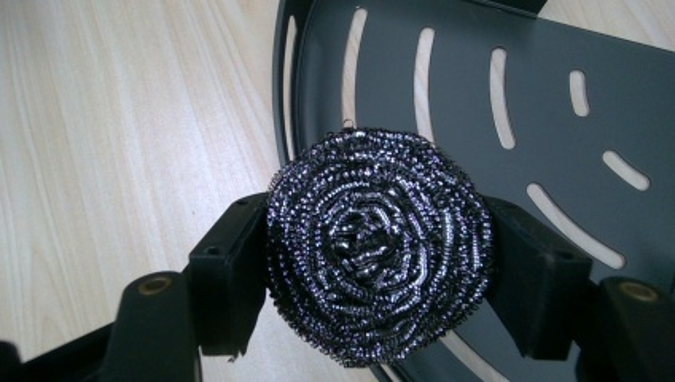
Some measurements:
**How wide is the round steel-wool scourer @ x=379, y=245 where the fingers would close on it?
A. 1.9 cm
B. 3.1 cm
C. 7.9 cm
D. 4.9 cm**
D.

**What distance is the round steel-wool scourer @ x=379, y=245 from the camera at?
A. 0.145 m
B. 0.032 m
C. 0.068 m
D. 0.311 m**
C.

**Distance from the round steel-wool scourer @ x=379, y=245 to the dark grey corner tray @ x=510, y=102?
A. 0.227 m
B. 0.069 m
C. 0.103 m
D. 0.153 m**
D.

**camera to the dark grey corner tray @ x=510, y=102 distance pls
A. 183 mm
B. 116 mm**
A.

